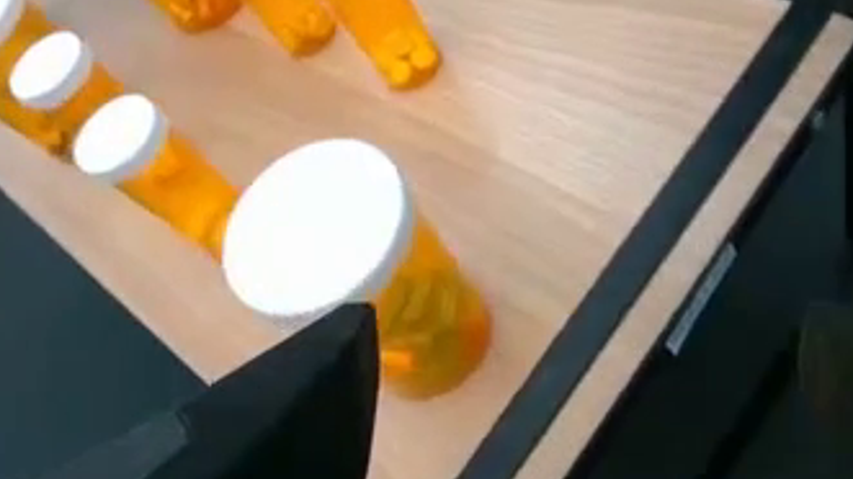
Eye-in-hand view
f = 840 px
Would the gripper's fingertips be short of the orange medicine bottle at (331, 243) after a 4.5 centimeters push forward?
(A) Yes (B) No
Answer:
(A) Yes
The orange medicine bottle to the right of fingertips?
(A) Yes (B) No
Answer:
(B) No
